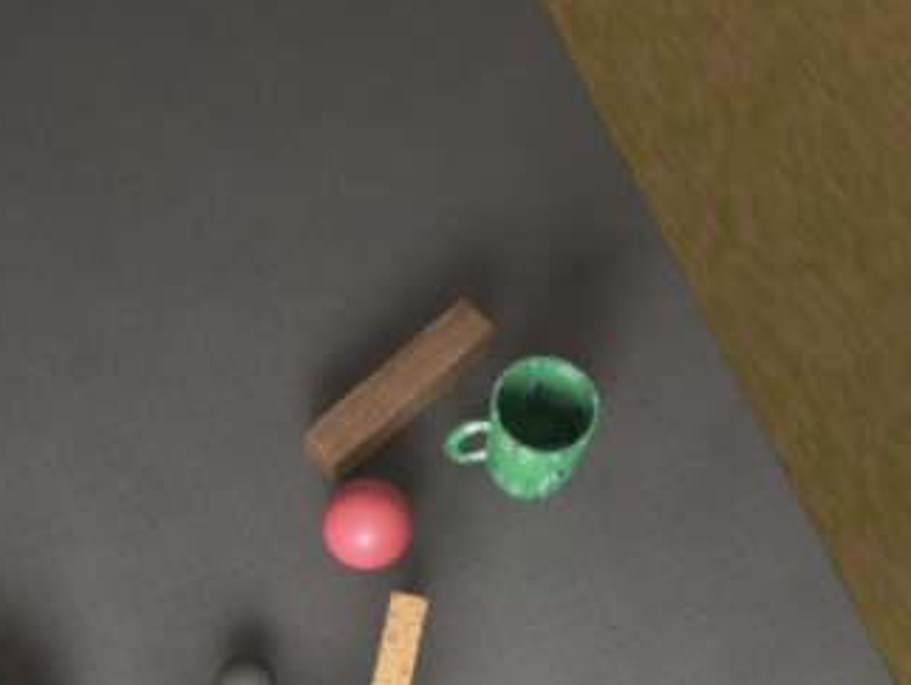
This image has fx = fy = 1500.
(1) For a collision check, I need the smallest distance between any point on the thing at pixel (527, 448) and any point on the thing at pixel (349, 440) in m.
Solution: 0.046 m
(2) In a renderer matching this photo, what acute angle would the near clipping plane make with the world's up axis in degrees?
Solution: 64°
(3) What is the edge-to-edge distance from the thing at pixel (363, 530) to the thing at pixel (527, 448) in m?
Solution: 0.046 m
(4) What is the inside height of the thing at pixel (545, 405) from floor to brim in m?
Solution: 0.098 m
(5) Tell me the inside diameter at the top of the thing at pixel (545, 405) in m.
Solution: 0.072 m
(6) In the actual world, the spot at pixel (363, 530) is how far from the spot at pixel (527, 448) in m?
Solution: 0.133 m
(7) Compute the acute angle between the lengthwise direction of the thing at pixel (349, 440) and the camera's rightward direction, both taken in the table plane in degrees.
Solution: 44°
